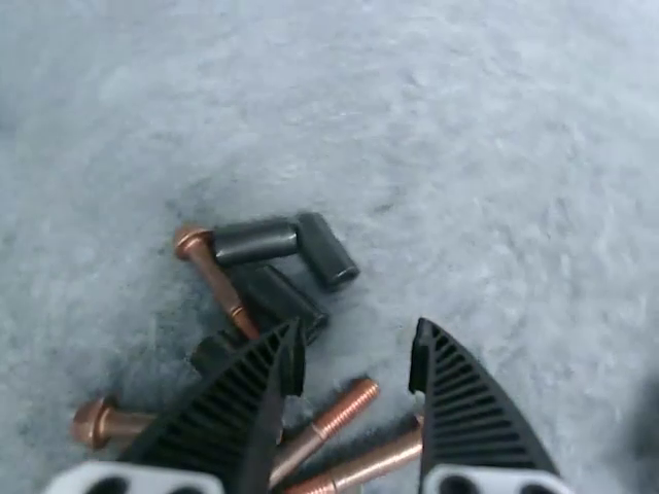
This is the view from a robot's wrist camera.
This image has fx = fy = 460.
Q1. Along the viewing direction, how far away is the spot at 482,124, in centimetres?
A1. 24.8 cm

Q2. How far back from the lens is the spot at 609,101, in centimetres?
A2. 25.7 cm

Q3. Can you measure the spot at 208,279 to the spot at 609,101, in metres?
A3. 0.232 m

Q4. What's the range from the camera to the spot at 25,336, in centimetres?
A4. 19.0 cm

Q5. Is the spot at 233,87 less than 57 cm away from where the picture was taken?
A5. yes

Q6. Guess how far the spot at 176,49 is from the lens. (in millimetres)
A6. 274 mm

